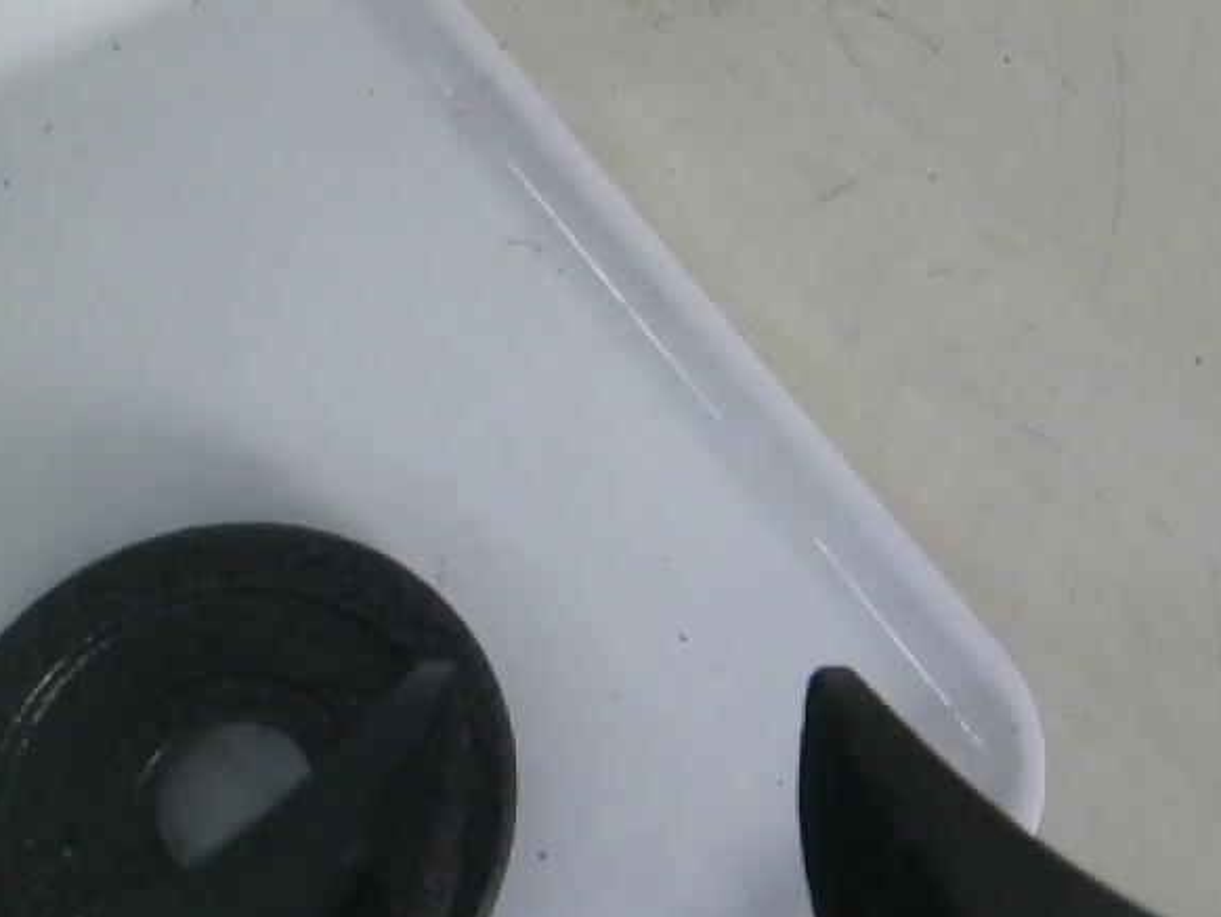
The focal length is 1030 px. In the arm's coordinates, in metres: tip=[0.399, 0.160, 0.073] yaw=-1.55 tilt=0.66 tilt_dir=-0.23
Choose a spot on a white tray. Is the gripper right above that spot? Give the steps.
White tray: pixel (303, 275)
Where the gripper would land: (560, 742)
Error right in the picture ≈ -0.057 m
Error up in the picture ≈ 0.091 m
Picture right, in the arm's axes = (cos(yaw), sin(yaw)) = (cos(-1.55), sin(-1.55)) = (0.021, -1.000)
Picture up, in the arm's axes = (-sin(yaw), cos(yaw)) = (1.000, 0.021)
Move = error right · picture right + error up · picture up = -0.057 · (0.021, -1.000) + 0.091 · (1.000, 0.021) = (0.090, 0.059) m
New position = tip + move = (0.399, 0.160) + (0.090, 0.059) = (0.489, 0.219) m
Length of the move = √(0.090² + 0.059²) = 0.108 m
Lined up (within 0.02 m)? 0.108 ≥ 0.02, so no
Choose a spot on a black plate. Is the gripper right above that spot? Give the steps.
Black plate: pixel (217, 758)
Where the gripper would land: (560, 742)
Error right in the picture ≈ -0.060 m
Error up in the picture ≈ -0.004 m
Picture right, in the arm's axes = (cos(yaw), sin(yaw)) = (cos(-1.55), sin(-1.55)) = (0.021, -1.000)
Picture up, in the arm's axes = (-sin(yaw), cos(yaw)) = (1.000, 0.021)
Move = error right · picture right + error up · picture up = -0.060 · (0.021, -1.000) + (-0.004) · (1.000, 0.021) = (-0.005, 0.060) m
New position = tip + move = (0.399, 0.160) + (-0.005, 0.060) = (0.394, 0.220) m
Length of the move = √((-0.005)² + 0.060²) = 0.060 m
Lined up (within 0.02 m)? 0.060 ≥ 0.02, so no
